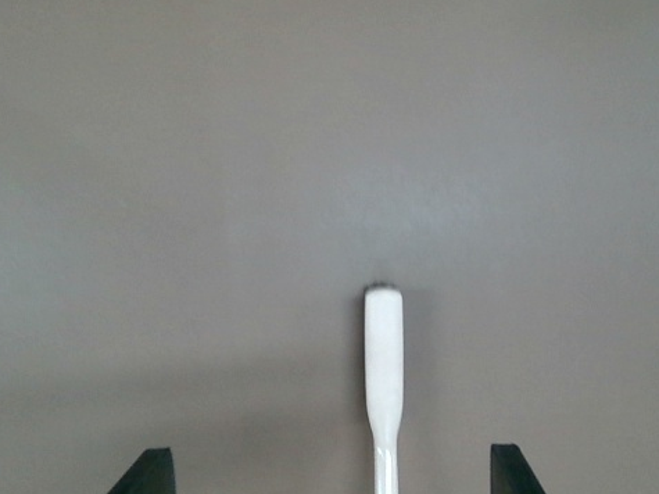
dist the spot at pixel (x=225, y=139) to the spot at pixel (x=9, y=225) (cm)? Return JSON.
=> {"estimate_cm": 24.9}
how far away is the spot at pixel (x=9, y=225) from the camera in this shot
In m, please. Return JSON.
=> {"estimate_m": 0.598}
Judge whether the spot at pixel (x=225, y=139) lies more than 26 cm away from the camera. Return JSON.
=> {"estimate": true}
